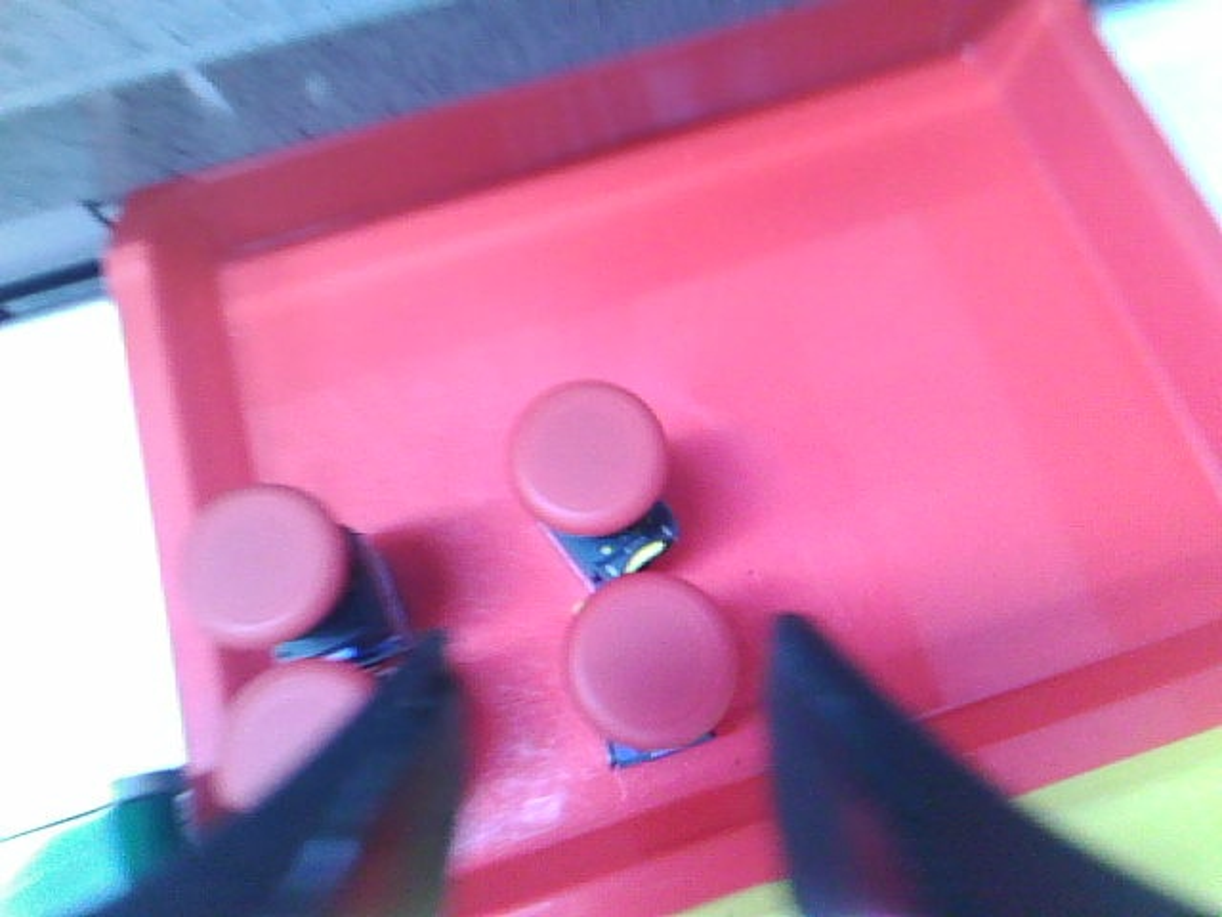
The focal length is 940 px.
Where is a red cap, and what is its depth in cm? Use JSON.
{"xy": [652, 640], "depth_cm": 20.3}
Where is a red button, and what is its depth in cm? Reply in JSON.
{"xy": [264, 562], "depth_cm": 21.0}
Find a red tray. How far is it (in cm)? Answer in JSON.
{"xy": [905, 297], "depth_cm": 31.2}
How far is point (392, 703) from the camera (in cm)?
9.2
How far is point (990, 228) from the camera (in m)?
0.32
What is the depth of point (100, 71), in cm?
23.8
